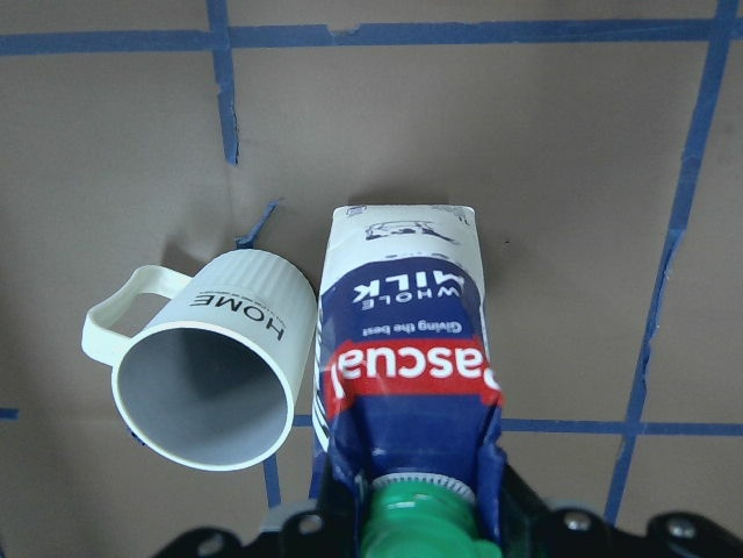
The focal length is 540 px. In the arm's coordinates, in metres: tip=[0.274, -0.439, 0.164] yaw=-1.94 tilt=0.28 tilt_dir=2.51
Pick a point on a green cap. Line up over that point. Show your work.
Green cap: pixel (419, 520)
Where the gripper would land: (415, 276)
Error right in the picture ~ 0.001 m
Error up in the picture ~ 0.015 m, after correcting for the viewing angle (in raw pixels, the point is below the landing spot)
Picture right, in the arm's axes = (cos(yaw), sin(yaw)) = (cos(-1.94), sin(-1.94)) = (-0.361, -0.933)
Picture up, in the arm's axes = (-sin(yaw), cos(yaw)) = (0.933, -0.361)
Move = error right * picture right + error up * picture up = 0.001 * (-0.361, -0.933) + 0.015 * (0.933, -0.361) = (0.014, -0.006) m
New position = tip + move = (0.274, -0.439) + (0.014, -0.006) = (0.288, -0.445) m
Length of the move = sqrt(0.014**2 + (-0.006)**2) = 0.015 m
Lined up already (within 0.02 m)? 0.015 < 0.02, so yes
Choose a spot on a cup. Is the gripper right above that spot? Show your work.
Cup: pixel (204, 383)
Where the gripper would land: (415, 276)
Error right in the picture ~ -0.119 m
Error up in the picture ~ -0.050 m
Picture right, in the arm's axes = (cos(yaw), sin(yaw)) = (cos(-1.94), sin(-1.94)) = (-0.361, -0.933)
Picture up, in the arm's axes = (-sin(yaw), cos(yaw)) = (0.933, -0.361)
Move = error right * picture right + error up * picture up = -0.119 * (-0.361, -0.933) + (-0.050) * (0.933, -0.361) = (-0.004, 0.129) m
New position = tip + move = (0.274, -0.439) + (-0.004, 0.129) = (0.270, -0.310) m
Length of the move = sqrt((-0.004)**2 + 0.129**2) = 0.129 m
Lined up (within 0.02 m)? 0.129 >= 0.02, so no
